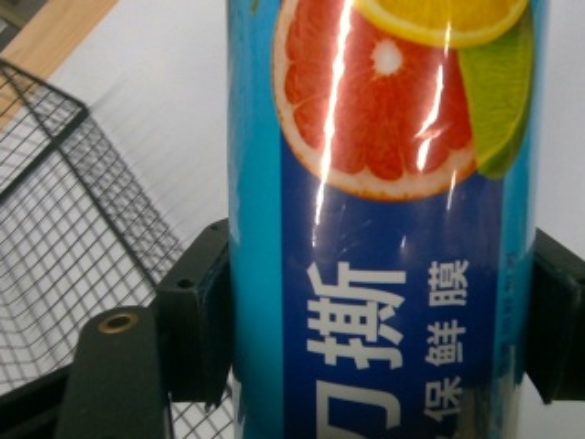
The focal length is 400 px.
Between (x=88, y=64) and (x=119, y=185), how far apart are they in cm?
11.6

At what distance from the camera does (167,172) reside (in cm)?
30.6

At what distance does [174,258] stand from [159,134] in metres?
0.098

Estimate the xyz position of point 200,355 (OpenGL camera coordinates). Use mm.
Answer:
(-16, -24, -72)

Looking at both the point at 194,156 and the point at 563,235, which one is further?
the point at 194,156

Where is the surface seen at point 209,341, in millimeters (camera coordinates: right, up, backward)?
(-15, -22, -73)

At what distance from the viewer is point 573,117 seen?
0.732 ft

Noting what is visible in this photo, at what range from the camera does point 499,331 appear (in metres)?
0.059

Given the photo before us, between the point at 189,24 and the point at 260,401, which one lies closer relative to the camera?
the point at 260,401

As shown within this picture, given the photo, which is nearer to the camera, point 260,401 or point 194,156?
point 260,401

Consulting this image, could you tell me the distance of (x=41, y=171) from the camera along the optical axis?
0.345 m

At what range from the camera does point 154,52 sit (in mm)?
328

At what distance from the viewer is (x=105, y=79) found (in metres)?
0.340

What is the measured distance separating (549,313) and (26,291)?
1.206 feet

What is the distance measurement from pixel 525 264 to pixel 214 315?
0.181 ft

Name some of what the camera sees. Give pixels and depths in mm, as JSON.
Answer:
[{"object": "basket", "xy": [21, 211], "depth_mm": 345}, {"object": "blue box", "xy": [386, 227], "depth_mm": 54}]

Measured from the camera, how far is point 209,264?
0.078m

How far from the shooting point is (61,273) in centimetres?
32.2
